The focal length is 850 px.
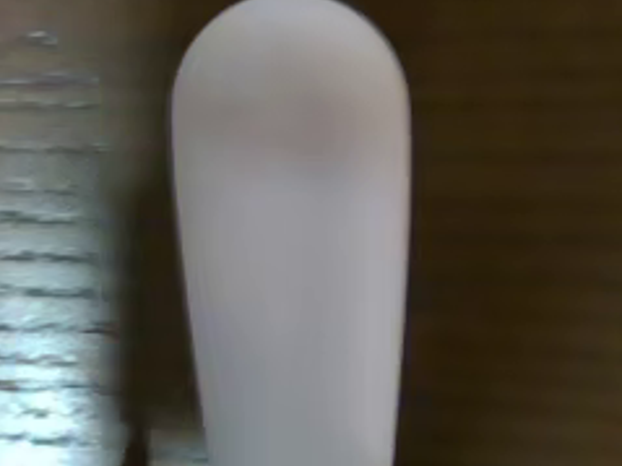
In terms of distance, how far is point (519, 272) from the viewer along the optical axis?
0.287ft

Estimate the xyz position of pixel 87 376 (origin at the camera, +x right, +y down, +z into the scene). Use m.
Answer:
(-0.025, 0.016, 0.091)

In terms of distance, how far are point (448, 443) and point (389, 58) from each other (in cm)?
4.2

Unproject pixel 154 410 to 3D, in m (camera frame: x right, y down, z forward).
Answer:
(-0.017, 0.020, 0.092)

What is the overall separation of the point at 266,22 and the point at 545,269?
3.7 centimetres

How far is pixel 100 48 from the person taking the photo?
0.08 m

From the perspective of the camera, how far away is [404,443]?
92mm

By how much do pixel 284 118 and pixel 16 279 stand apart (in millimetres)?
34

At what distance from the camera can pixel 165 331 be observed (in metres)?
0.09

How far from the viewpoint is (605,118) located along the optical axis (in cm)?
8.4

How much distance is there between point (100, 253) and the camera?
0.287 feet

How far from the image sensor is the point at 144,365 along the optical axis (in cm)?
9.1

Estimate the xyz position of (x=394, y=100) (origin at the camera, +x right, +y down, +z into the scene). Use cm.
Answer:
(0.8, -1.3, 8.2)

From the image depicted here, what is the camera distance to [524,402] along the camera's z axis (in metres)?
0.09

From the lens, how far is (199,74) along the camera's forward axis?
0.267 ft

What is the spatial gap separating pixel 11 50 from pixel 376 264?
42 mm

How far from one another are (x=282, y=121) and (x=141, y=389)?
3.3cm

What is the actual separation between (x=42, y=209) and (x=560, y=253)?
53mm
